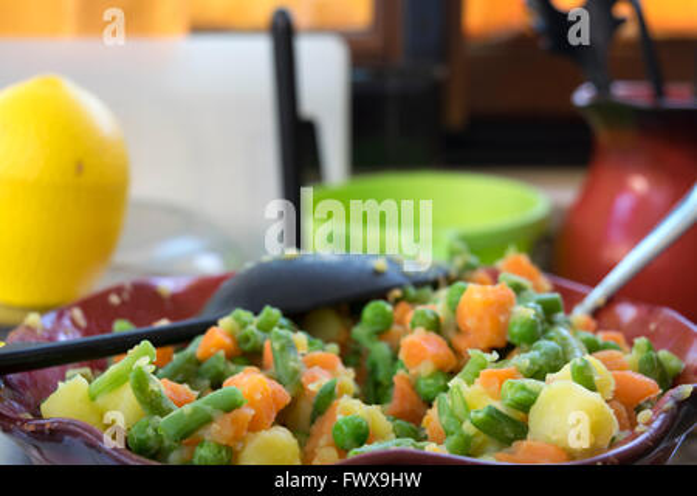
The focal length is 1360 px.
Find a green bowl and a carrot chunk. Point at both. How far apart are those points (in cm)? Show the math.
Green bowl: pixel (453, 210), depth ~ 89.8 cm
Carrot chunk: pixel (532, 453), depth ~ 41.0 cm
Offset in the image plane ~ 8.8 cm
Depth offset = 89.8 - 41.0 = 48.8 cm
Straight-line distance = sqrt(offset in the image plane**2 + depth offset**2) = sqrt(8.8**2 + 48.8**2) = 49.6 cm
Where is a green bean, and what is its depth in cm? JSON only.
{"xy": [200, 413], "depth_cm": 41.8}
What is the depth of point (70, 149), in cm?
57.9
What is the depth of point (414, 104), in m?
1.154
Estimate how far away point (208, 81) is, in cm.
96.4
